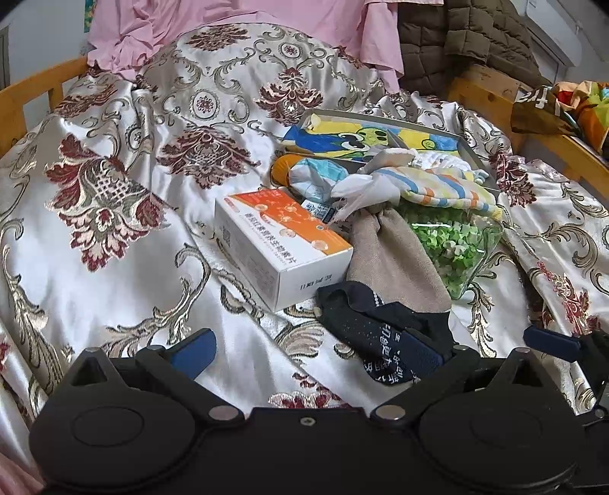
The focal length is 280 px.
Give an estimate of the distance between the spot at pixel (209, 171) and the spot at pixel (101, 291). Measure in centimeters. ~24.8 cm
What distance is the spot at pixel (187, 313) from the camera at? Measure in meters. 0.185 m, roughly.
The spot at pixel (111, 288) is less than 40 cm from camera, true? yes
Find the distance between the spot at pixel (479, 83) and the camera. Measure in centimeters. 60.8 cm from the camera.
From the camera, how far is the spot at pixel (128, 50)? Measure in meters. It's 0.537 m away.
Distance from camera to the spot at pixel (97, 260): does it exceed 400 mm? no
